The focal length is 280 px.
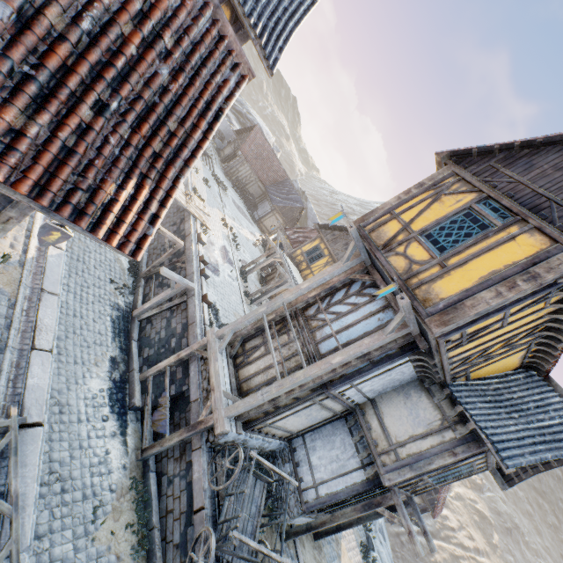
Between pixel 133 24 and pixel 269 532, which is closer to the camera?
pixel 133 24

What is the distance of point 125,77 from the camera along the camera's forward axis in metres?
3.63

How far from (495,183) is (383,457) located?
8192mm

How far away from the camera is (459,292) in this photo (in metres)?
5.88

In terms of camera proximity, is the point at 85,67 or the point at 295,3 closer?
the point at 85,67

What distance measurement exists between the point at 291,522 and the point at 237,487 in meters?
4.00

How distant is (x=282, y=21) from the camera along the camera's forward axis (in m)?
7.65

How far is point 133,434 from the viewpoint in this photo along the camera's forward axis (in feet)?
30.6

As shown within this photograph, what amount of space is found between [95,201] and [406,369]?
8.71 meters

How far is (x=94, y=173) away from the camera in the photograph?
3617 millimetres

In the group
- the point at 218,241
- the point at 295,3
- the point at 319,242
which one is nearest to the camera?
the point at 295,3

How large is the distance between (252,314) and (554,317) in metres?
7.95

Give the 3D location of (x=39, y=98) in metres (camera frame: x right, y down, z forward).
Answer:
(-2.64, -2.00, 3.06)

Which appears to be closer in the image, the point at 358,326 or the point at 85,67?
the point at 85,67

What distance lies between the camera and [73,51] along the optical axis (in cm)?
318

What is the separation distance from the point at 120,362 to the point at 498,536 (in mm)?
73939

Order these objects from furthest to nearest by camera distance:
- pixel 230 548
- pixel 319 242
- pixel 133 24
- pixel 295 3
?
pixel 319 242, pixel 295 3, pixel 230 548, pixel 133 24

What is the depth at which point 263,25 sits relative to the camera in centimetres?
722

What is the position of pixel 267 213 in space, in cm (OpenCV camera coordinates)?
(-160, -798, 3294)

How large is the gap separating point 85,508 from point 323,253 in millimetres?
18473

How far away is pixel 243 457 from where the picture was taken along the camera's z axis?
768 cm

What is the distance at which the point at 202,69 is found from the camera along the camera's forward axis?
4371mm

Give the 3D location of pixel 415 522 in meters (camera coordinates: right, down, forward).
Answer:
(4.62, 8.29, 9.70)
